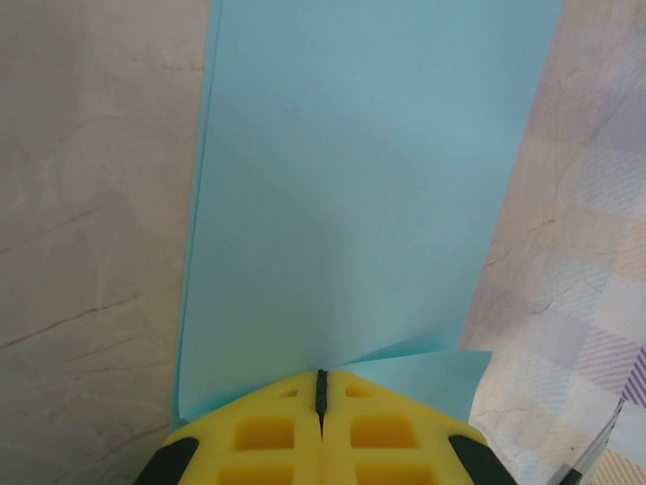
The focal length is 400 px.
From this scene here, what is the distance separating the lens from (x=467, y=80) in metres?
0.095

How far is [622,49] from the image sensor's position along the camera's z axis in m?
0.152

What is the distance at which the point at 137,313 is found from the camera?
2.37 inches

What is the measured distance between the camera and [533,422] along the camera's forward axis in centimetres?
25.2

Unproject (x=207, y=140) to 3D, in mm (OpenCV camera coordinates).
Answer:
(-16, -15, 59)

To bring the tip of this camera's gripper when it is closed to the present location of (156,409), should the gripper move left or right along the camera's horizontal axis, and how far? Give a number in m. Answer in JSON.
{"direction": "left", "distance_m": 0.028}

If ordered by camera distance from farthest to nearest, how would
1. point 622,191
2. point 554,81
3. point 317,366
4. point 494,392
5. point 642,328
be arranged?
point 642,328, point 622,191, point 494,392, point 554,81, point 317,366

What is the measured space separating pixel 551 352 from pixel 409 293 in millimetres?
170

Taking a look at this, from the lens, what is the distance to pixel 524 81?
0.113 metres

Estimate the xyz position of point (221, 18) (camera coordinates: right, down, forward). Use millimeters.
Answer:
(-13, -31, 55)

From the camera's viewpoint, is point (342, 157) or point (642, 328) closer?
point (342, 157)

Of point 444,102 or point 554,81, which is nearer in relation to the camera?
point 444,102

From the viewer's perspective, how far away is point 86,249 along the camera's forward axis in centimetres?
5.3

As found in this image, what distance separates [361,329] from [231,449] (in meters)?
0.045

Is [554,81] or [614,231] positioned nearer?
[554,81]

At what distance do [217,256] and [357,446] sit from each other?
0.043 metres

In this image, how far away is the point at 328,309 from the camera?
0.088 metres

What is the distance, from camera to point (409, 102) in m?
0.084

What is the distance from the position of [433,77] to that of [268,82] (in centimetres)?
4.3

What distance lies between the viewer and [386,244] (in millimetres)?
94

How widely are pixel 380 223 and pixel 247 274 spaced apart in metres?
0.034

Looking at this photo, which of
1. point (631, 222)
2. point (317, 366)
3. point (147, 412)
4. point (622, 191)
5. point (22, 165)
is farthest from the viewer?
point (631, 222)

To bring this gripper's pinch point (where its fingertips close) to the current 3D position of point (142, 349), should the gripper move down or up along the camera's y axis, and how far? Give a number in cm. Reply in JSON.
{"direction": "up", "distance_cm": 1.8}

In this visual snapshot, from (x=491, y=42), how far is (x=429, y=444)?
0.092m

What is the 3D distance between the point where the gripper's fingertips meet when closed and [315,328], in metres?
0.018

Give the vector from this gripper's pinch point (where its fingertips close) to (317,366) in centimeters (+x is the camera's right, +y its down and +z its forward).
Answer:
(-0.1, -0.7, -0.1)

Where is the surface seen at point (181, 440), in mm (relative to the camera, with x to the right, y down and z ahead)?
(-22, 31, 63)
